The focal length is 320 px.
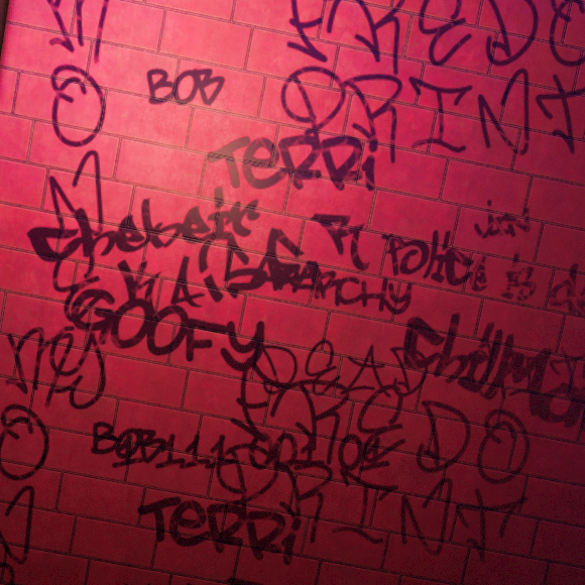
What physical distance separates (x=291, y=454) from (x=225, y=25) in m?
5.04

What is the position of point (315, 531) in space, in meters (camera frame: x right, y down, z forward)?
(0.27, 2.88, 4.01)

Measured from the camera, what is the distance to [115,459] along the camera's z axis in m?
3.83

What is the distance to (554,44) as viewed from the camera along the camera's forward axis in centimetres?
374

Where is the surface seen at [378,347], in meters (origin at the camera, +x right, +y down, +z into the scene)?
(1.01, 0.65, 3.89)

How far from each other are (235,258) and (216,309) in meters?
0.63

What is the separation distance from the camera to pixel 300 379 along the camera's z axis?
152 inches

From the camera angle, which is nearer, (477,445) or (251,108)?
(251,108)

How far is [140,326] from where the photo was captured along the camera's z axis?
3.74m

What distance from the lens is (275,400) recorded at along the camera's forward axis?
388cm

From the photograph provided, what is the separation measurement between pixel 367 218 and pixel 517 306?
207cm

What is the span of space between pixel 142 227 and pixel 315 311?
223 cm

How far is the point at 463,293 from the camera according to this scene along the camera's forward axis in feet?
12.8

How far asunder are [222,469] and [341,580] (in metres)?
2.01

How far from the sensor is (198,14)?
3523 mm

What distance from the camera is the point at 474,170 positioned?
12.5ft

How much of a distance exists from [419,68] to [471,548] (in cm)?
575

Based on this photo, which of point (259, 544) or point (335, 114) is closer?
point (335, 114)

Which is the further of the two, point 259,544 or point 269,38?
point 259,544

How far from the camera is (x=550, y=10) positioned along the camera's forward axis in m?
3.71

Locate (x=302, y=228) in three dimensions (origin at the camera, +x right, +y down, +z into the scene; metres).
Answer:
(0.10, -0.75, 3.75)
